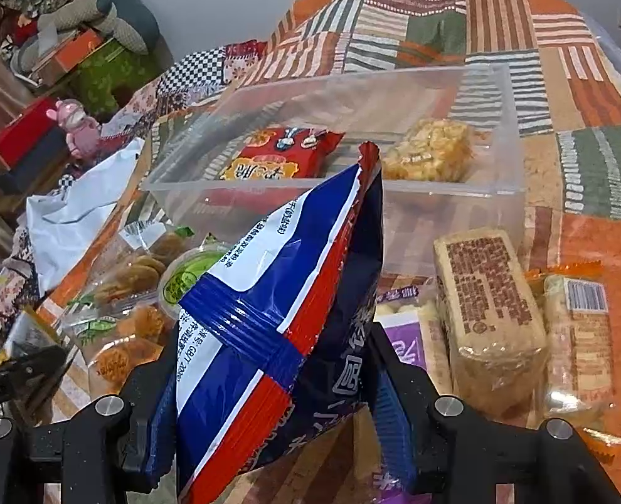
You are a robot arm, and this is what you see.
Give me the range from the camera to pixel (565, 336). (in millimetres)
150 millimetres
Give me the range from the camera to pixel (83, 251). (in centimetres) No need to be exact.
65 centimetres
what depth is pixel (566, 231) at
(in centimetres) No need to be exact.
22 centimetres
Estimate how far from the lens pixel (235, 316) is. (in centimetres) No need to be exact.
8 centimetres
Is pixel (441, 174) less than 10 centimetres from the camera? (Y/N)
N
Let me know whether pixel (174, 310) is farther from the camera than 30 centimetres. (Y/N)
N
